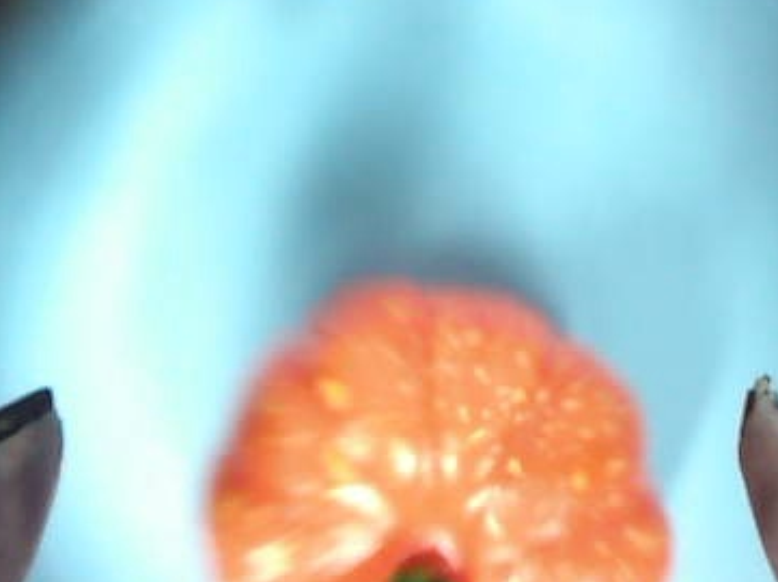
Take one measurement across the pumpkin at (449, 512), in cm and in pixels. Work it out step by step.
Real size: about 7.1 cm
Edge pixels: (209, 491), (669, 532)
Size in the image = sqrt((669 - 209)^2 + (532 - 491)^2) = 462 px
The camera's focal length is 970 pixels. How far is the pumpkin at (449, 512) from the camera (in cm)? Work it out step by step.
Distance from the camera = focal length * real size / size in the image = 970 * 7.1 / 462 = 14.9 cm
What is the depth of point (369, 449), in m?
0.145
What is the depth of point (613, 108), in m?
0.199
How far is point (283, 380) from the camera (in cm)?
15.1
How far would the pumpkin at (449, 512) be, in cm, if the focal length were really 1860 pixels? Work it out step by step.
Distance from the camera = focal length * real size / size in the image = 1860 * 7.1 / 462 = 28.6 cm
